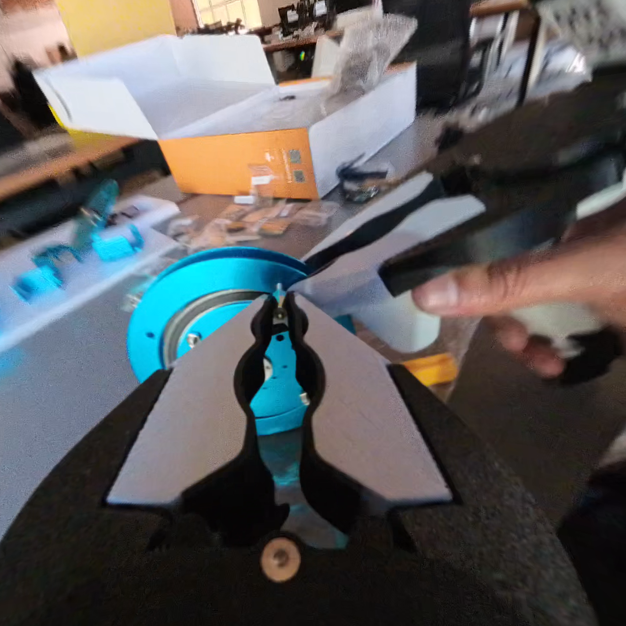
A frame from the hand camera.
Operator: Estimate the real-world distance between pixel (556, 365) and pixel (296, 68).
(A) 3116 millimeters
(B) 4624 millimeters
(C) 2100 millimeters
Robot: B
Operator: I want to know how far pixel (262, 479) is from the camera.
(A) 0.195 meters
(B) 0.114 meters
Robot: A
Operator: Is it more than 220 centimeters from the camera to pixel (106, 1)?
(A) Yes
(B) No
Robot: B
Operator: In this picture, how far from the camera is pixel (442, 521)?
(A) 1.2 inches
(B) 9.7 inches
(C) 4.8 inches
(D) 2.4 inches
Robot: D
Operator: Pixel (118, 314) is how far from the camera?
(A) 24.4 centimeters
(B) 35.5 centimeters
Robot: B
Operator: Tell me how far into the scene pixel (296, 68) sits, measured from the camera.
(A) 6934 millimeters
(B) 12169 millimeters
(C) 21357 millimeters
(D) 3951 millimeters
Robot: D
